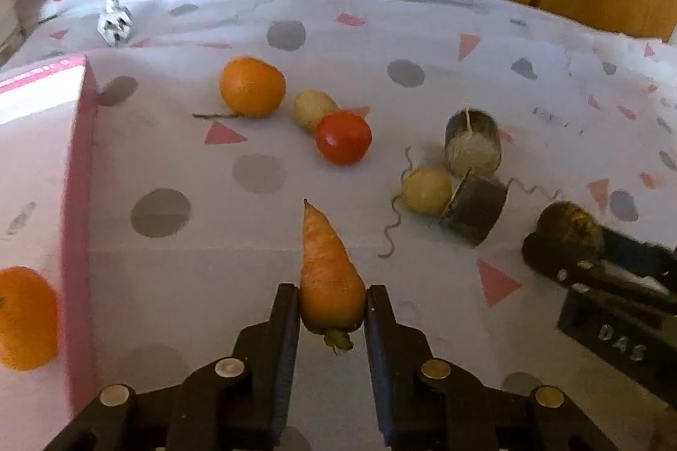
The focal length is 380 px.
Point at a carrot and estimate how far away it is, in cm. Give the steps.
Position in the image: (331, 284)
Edges: (301, 274), (360, 277)
Apparent size = √((360 − 301)² + (277 − 274)²) = 59 px
Actual size ≈ 1.9 cm
Distance = focal length × actual size / apparent size = 380 × 1.9 / 59 = 12.2 cm
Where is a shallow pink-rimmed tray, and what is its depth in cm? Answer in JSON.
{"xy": [5, 206], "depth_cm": 15.4}
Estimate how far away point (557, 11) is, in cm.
44.1
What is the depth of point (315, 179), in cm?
19.8
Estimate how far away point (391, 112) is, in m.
0.251
